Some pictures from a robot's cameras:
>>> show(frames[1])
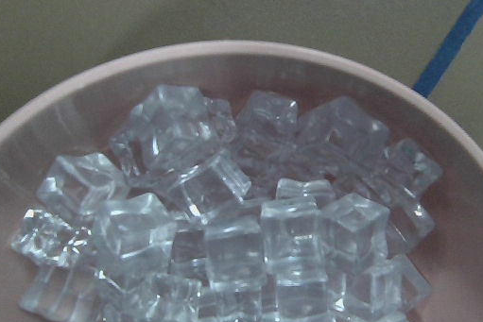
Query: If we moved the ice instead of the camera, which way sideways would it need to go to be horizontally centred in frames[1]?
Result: Right.
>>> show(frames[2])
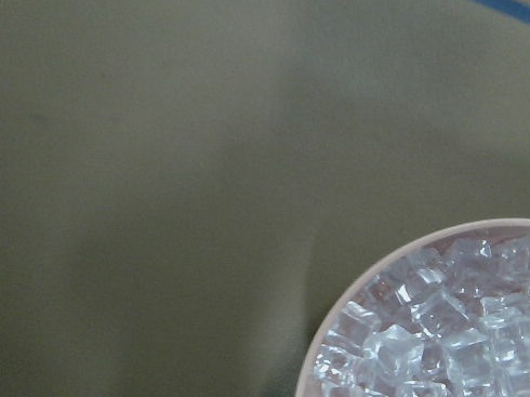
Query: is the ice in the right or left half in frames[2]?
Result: Right.
